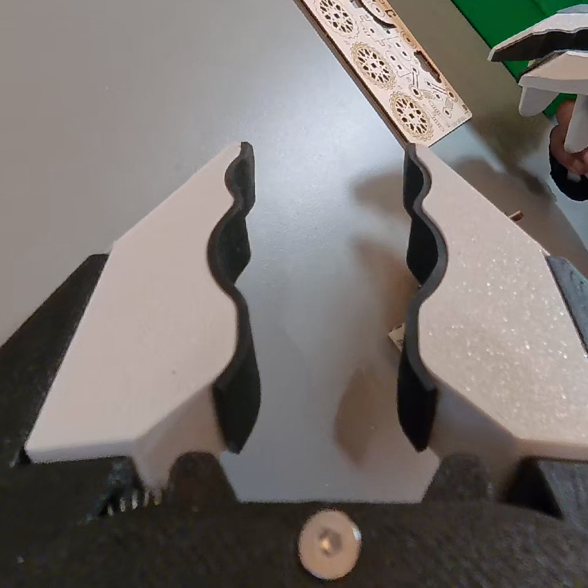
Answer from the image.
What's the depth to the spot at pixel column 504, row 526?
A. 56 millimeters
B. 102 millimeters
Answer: A
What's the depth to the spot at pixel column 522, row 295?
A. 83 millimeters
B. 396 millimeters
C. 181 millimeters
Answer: A
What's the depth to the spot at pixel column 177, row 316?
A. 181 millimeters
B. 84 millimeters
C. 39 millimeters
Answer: B
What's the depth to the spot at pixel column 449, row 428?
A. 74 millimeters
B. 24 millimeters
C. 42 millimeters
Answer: A
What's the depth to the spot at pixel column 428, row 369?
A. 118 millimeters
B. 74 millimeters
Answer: B
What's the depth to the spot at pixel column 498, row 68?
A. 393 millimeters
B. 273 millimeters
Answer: A
